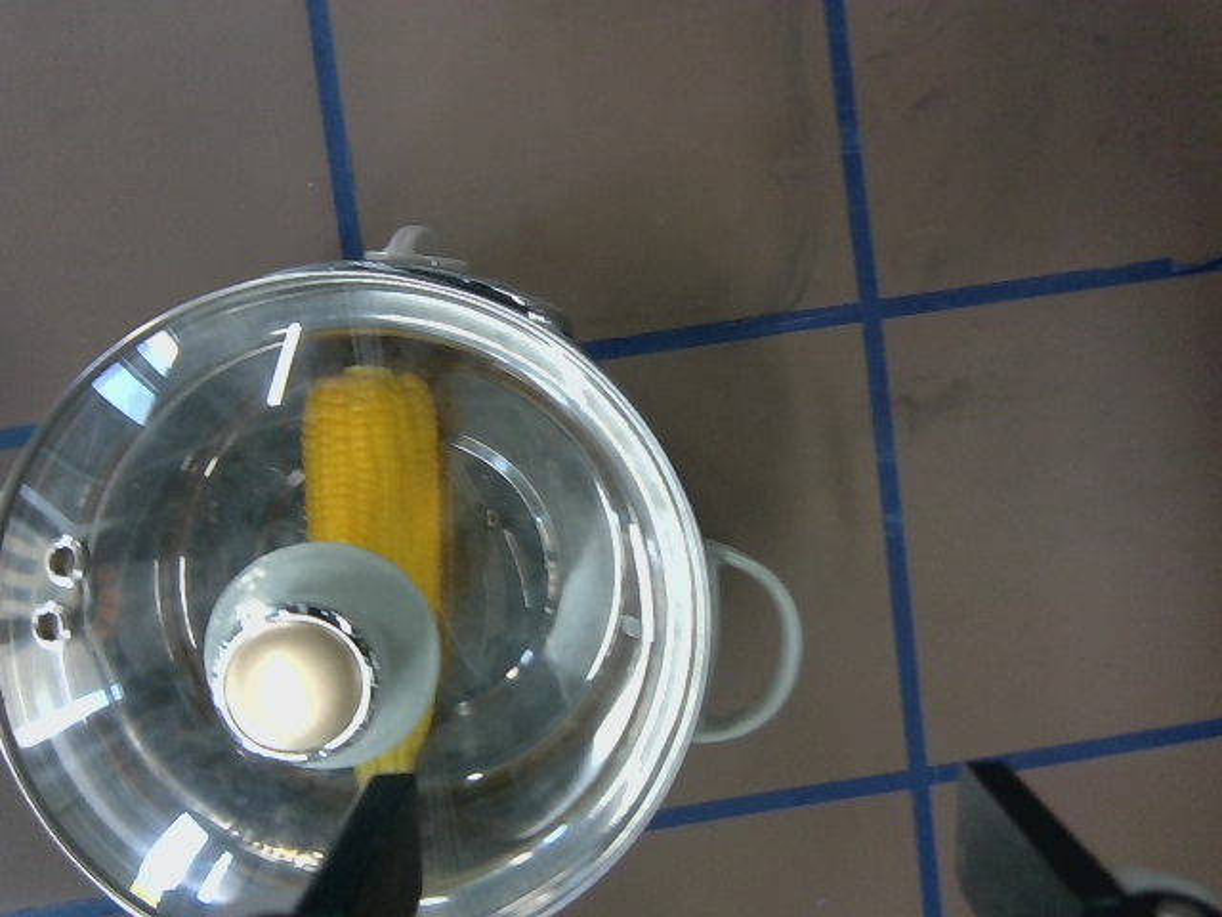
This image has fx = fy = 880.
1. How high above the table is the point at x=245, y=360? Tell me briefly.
It's 11.3 cm up.
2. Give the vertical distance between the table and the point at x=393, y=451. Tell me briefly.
It's 9.6 cm up.
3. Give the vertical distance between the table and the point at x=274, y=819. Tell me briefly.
Its height is 10.2 cm.
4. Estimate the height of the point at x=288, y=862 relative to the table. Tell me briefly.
Its height is 10.6 cm.
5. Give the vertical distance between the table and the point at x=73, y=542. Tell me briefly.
Its height is 12.5 cm.
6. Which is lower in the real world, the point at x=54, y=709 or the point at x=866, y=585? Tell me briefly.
The point at x=866, y=585 is lower.
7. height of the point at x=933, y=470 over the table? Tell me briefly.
It's 0.0 cm up.
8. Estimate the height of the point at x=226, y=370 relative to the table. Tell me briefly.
It's 11.3 cm up.
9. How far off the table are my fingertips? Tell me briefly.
The drop is 26.1 cm.
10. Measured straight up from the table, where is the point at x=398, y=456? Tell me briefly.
It's 9.5 cm up.
